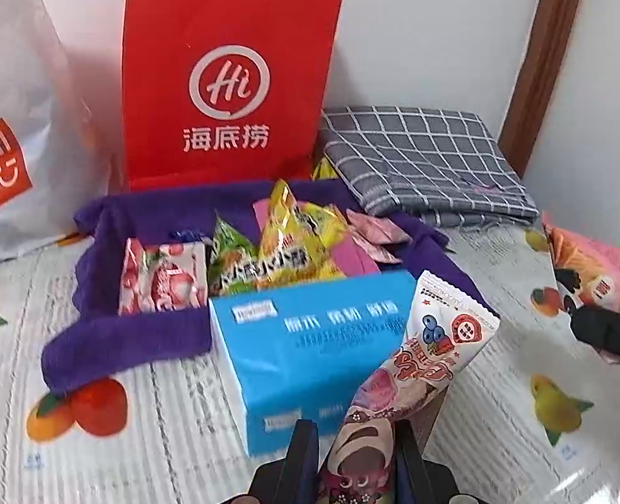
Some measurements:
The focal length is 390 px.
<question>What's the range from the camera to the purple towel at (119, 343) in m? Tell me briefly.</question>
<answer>The depth is 0.247 m.</answer>
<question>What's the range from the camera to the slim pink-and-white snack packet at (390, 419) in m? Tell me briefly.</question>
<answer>The depth is 0.109 m.</answer>
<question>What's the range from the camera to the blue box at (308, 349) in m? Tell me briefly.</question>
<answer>The depth is 0.215 m.</answer>
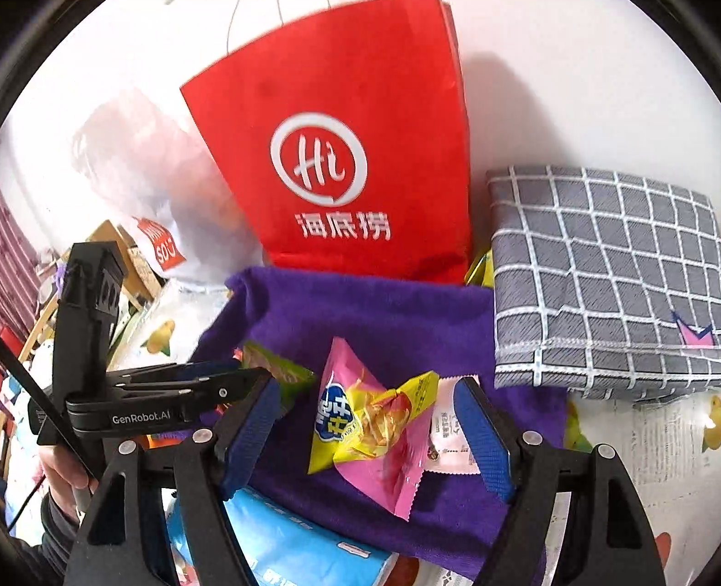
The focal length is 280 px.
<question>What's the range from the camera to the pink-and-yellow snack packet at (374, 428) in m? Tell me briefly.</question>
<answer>The depth is 0.151 m.</answer>
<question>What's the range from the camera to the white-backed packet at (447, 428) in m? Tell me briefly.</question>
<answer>The depth is 0.172 m.</answer>
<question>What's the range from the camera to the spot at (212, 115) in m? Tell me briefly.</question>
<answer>The depth is 0.187 m.</answer>
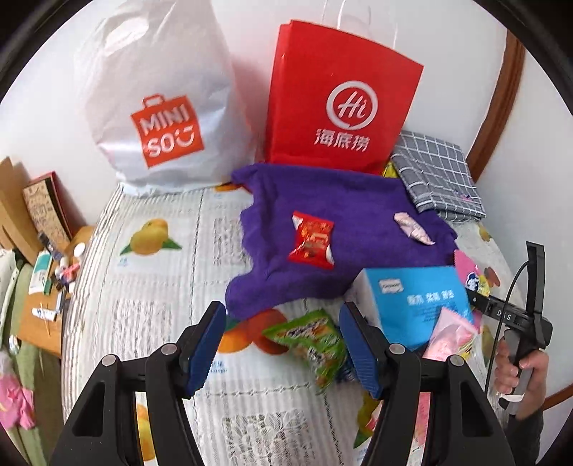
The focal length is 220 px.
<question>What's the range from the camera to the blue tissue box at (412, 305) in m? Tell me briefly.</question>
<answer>The depth is 0.184 m.</answer>
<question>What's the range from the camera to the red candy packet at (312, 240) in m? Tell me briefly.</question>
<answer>The depth is 0.263 m.</answer>
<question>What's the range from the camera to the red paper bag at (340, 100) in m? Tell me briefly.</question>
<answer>The depth is 0.263 m.</answer>
